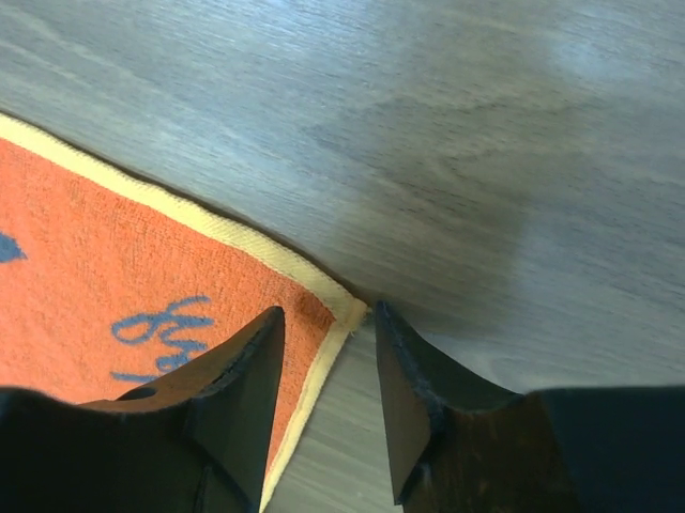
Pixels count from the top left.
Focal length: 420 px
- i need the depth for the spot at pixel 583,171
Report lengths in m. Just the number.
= 0.111
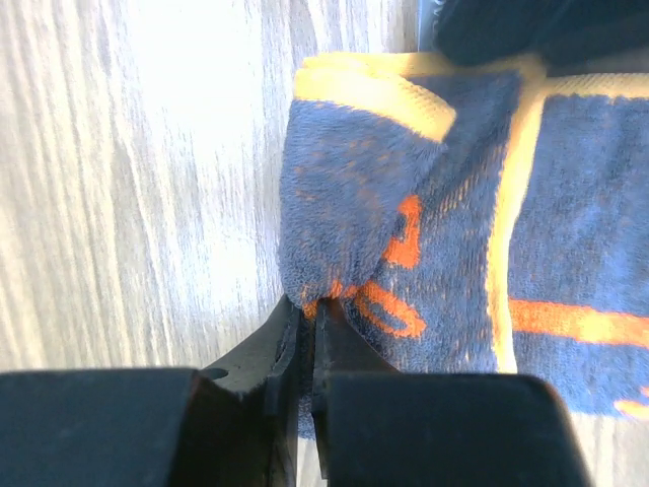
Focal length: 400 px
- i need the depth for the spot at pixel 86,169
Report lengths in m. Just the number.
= 0.155
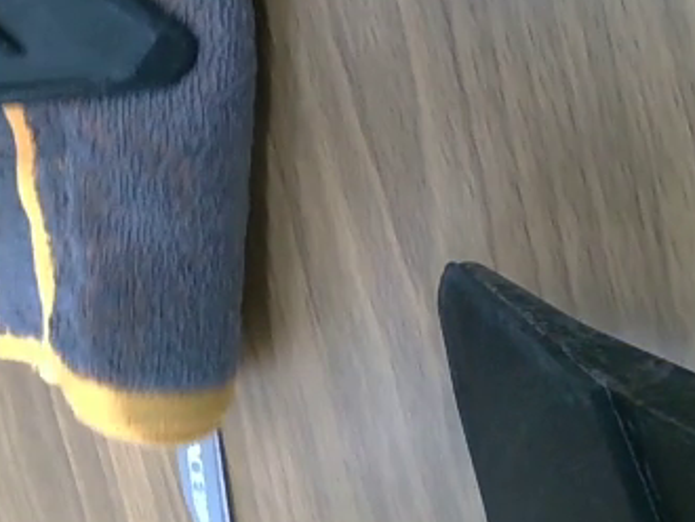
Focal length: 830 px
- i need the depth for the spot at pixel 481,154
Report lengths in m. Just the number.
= 0.171
